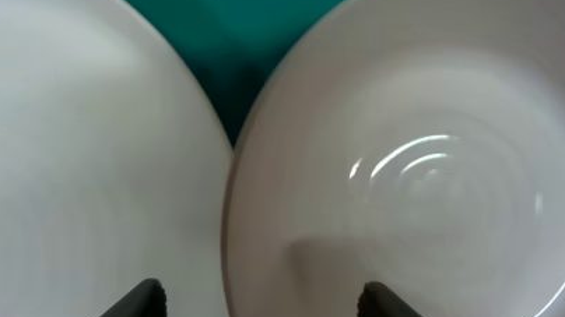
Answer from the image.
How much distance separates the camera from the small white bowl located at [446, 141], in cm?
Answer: Approximately 13.3 centimetres.
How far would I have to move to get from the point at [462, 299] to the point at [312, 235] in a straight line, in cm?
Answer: About 4.9 centimetres.
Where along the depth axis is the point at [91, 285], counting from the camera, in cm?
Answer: Around 13.5 centimetres.
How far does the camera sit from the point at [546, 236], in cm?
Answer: Somewhere near 13.6 centimetres.
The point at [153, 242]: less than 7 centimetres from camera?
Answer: no
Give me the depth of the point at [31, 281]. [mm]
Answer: I'd say 136 millimetres.
